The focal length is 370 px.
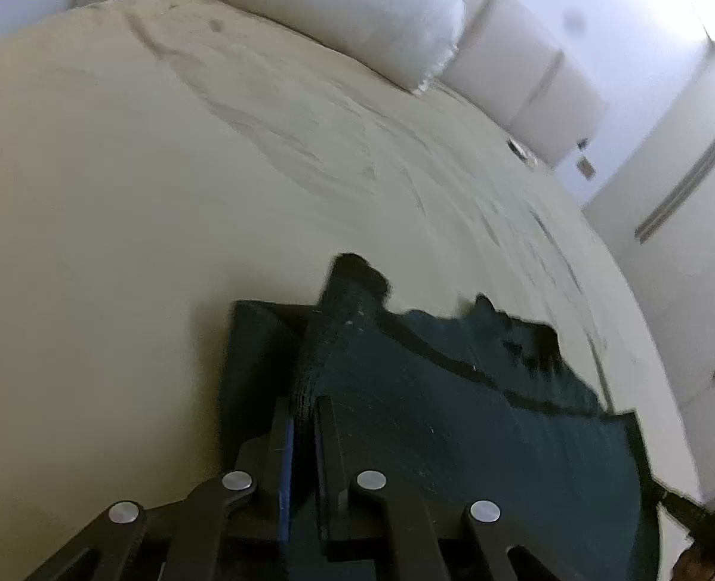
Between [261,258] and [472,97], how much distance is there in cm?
156.4

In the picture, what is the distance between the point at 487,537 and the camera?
0.187 ft

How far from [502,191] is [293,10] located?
0.616 m

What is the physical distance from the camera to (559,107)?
1.458 m

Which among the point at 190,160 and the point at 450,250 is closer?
the point at 190,160

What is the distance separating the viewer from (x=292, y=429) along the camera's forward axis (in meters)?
0.096

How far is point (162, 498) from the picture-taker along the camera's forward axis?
0.098 meters

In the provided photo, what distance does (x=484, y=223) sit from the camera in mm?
466

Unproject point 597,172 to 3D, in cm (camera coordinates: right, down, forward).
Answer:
(151.0, -75.0, 187.6)

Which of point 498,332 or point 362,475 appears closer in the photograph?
point 362,475

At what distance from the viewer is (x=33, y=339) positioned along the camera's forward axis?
0.102 m

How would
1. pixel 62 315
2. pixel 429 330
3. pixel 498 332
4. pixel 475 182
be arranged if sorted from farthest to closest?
pixel 475 182, pixel 498 332, pixel 429 330, pixel 62 315

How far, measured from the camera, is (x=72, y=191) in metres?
0.151

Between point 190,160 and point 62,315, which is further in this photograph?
point 190,160

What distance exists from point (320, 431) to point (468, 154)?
747 millimetres

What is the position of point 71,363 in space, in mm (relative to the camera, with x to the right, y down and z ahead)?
(-107, 26, 107)

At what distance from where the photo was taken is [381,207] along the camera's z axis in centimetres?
32.1

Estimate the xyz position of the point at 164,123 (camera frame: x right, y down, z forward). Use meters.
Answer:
(-0.140, -0.130, 0.232)

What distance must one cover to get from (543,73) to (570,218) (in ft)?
2.752

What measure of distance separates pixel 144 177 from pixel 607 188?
2526 millimetres

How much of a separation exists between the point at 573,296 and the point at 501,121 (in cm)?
126.6

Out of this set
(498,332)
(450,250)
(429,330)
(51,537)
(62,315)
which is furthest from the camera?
(450,250)

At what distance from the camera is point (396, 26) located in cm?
72.1
